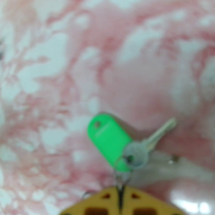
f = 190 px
Please identify which of the spot at [162, 14] and the spot at [73, 3] is nearest the camera. the spot at [162, 14]
Find the distance between the green tag near [108, 140] and the camera. 12.5 centimeters
How far away from the viewer does the spot at [114, 210] sit? 6.6 centimeters
If you measured straight from the spot at [21, 174] to the green tag near [108, 140] with a ruler, what would you get? 15.0 centimeters
Please report the distance between the lens and the spot at [165, 162]. 11.3 centimeters
In terms of depth, which comes first from the camera: the spot at [6, 206] or the spot at [164, 75]? the spot at [164, 75]
Could you check if the spot at [21, 174] is closer to the camera than 8.2 centimeters? no
Please estimate how far the spot at [73, 3] lies from the spot at [165, 162]. 16.3 centimeters
